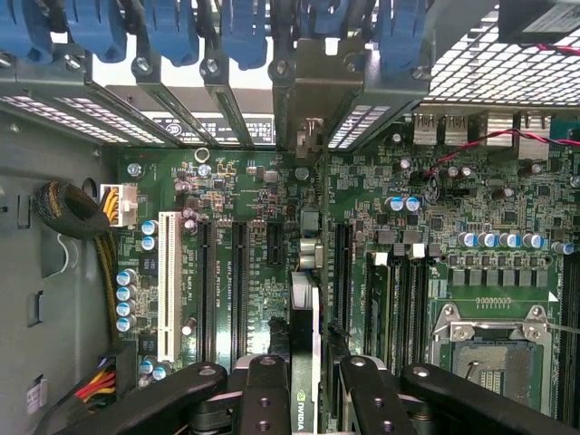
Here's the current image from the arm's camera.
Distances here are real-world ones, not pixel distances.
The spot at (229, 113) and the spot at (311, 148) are 5.7 cm apart.
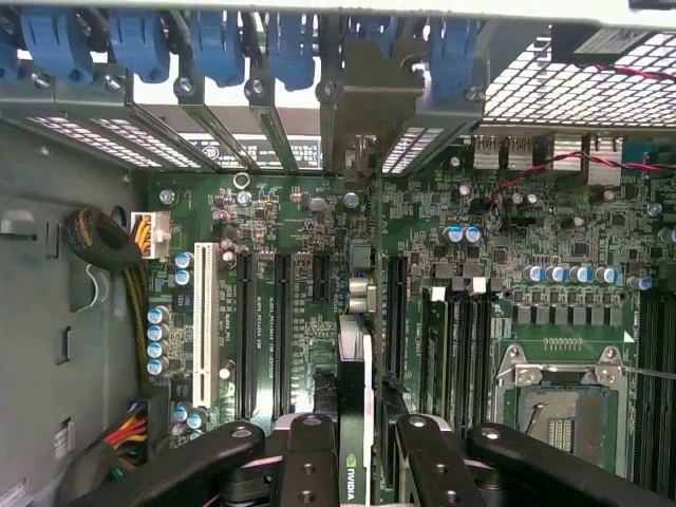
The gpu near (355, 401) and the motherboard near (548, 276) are 15.0 cm apart.
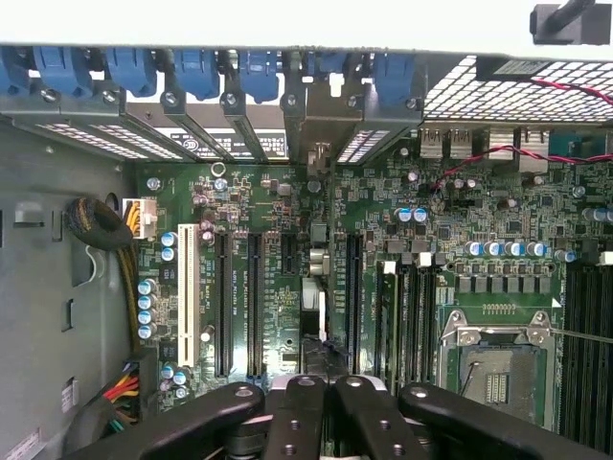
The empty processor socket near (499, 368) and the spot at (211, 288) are 19.2 cm apart.
